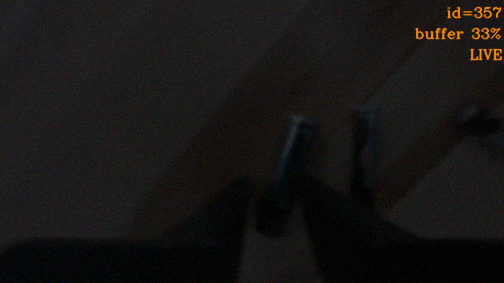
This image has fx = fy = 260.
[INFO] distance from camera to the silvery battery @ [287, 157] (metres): 0.09
